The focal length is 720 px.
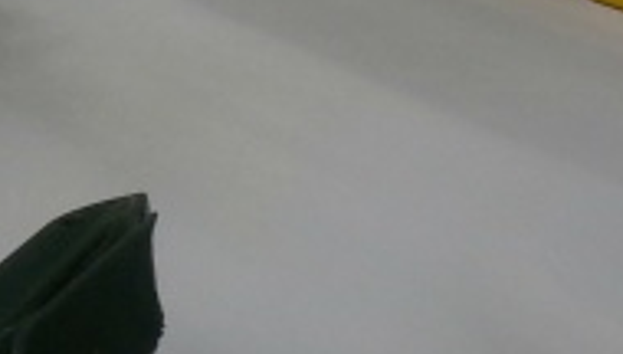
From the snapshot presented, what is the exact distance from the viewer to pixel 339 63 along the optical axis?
28.8 centimetres

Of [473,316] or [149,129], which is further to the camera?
[149,129]

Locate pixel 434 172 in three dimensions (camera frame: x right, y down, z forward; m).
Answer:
(0.041, -0.002, 0.236)

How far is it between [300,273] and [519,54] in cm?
14.6

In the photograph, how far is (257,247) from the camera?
8.42 inches

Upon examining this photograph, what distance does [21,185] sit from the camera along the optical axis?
9.43 inches

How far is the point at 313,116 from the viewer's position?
0.261m

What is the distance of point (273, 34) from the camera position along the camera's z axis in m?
0.307

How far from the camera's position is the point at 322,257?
0.209 m

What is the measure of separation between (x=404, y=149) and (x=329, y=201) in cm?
3.7

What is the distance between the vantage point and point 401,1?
0.326m

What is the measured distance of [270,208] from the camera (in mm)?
226

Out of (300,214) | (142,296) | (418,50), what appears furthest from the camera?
(418,50)

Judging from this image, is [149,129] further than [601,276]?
Yes

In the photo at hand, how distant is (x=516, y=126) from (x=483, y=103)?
18 millimetres

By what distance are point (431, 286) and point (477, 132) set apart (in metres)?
0.075

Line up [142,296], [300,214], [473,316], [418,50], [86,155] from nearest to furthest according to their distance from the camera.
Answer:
[142,296] → [473,316] → [300,214] → [86,155] → [418,50]

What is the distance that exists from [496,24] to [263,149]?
12.8 centimetres

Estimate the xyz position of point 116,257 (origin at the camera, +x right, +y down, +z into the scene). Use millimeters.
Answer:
(-22, 9, 82)

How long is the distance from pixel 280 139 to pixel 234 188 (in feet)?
0.095

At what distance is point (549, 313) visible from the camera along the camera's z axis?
189mm

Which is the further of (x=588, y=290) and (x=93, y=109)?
(x=93, y=109)

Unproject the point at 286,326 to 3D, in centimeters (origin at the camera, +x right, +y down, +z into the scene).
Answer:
(-0.6, 4.0, 19.1)
